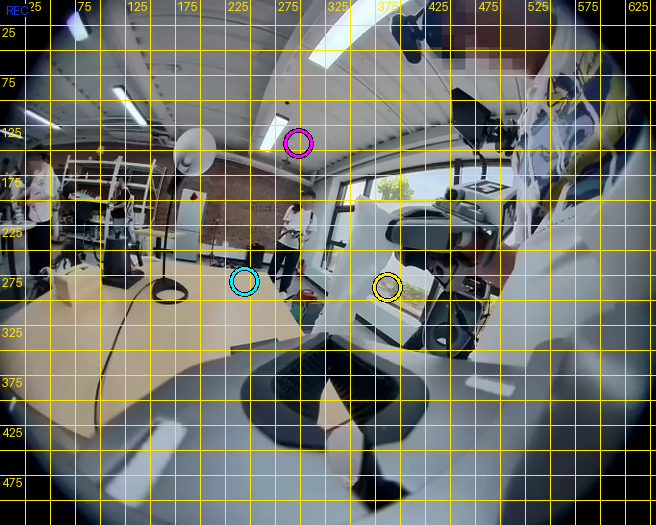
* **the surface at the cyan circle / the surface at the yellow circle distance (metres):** 2.04
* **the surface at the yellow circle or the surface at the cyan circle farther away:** surface at the yellow circle
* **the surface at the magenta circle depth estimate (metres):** 2.61
